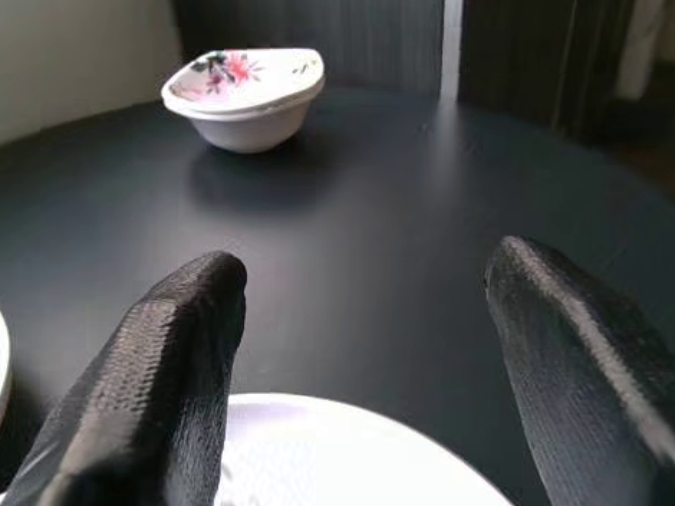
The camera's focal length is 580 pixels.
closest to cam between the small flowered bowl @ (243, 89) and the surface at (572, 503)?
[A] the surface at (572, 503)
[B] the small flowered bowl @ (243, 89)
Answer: A
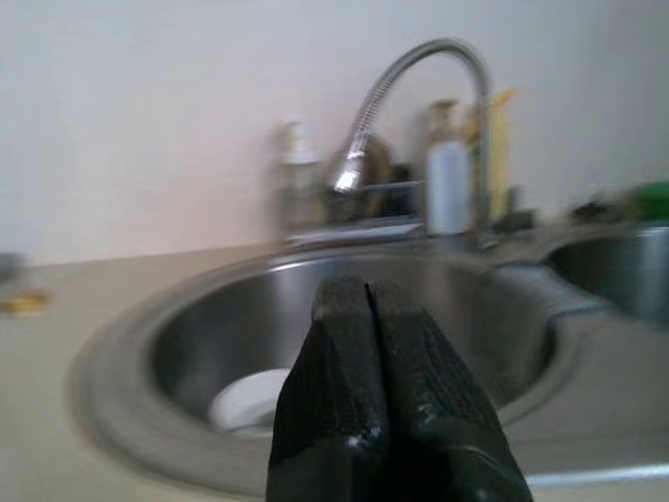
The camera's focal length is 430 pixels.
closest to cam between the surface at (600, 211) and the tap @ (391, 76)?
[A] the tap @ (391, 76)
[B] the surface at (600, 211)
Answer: A
